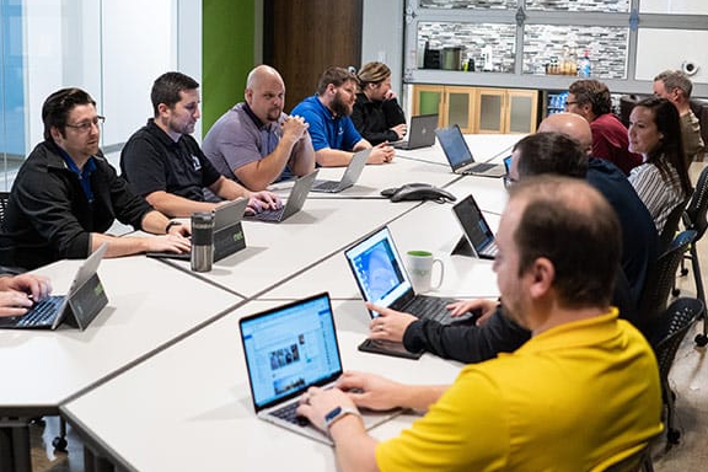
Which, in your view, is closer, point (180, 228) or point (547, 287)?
point (547, 287)

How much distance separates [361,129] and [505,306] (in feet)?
17.3

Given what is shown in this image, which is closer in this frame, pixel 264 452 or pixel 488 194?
pixel 264 452

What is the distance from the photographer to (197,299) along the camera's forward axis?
310 centimetres

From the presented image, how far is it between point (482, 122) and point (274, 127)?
4594 mm

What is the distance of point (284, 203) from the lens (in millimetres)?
4480

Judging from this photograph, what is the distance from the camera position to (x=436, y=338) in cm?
268

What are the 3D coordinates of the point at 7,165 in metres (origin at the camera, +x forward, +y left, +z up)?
(6.49, 2.23, 0.45)

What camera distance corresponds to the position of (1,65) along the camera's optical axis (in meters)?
6.34

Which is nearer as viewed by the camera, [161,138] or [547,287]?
[547,287]

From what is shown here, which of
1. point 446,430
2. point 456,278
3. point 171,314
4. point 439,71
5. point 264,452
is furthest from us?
point 439,71

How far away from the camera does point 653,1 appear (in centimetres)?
891

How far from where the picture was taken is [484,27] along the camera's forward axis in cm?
936

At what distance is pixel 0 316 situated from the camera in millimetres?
2783

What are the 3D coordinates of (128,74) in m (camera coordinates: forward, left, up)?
(7.86, 1.75, 1.25)

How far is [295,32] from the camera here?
9557 mm

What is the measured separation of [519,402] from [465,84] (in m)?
7.96

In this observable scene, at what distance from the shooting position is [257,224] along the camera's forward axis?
4.19 meters

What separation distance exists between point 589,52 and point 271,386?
7510 millimetres

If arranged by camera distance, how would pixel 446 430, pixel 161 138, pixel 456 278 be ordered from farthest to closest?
1. pixel 161 138
2. pixel 456 278
3. pixel 446 430

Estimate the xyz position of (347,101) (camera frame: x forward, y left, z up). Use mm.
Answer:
(6209, 42, 811)

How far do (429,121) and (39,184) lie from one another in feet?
12.3

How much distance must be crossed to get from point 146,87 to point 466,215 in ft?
16.2
